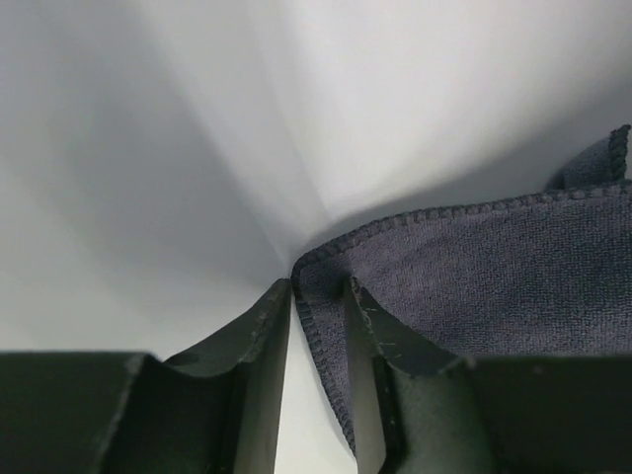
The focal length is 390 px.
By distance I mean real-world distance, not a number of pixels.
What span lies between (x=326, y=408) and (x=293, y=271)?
7.9 cm

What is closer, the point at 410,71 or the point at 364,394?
the point at 364,394

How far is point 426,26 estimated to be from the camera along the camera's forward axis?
0.129 m

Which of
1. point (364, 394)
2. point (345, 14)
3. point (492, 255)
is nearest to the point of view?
point (364, 394)

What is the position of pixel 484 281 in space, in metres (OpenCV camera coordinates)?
(0.069, 0.018, 0.157)

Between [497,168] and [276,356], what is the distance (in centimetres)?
11.7

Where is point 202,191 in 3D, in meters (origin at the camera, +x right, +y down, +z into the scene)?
(-0.037, -0.015, 0.131)

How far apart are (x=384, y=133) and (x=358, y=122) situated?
0.011m

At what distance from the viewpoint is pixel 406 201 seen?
151mm

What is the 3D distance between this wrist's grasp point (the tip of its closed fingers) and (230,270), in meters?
0.030

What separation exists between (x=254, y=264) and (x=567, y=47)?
0.143 m

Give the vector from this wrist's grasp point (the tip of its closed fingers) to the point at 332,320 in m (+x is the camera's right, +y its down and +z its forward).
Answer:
(0.009, 0.015, 0.004)

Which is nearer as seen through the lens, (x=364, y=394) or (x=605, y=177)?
(x=364, y=394)

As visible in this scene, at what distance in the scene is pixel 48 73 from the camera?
10.9cm

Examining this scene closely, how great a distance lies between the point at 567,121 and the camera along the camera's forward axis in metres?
0.156

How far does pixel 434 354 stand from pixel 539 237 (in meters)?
0.099

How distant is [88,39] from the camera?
0.108 meters

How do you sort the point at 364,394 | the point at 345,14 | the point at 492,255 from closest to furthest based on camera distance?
the point at 364,394 → the point at 345,14 → the point at 492,255

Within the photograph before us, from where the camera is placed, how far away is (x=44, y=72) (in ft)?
0.355

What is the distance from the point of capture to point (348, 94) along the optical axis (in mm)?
131

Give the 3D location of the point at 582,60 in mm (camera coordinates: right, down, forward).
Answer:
(104, -68, 148)

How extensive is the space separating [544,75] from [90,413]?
0.174 m

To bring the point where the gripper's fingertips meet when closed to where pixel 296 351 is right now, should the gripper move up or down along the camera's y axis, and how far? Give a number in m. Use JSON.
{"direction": "down", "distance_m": 0.031}

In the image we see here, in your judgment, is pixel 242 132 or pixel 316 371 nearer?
pixel 242 132

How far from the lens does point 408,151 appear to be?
14.4 cm

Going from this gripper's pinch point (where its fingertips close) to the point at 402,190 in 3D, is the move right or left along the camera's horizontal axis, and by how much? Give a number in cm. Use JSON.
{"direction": "right", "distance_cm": 3.6}

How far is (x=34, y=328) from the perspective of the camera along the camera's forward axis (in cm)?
13.4
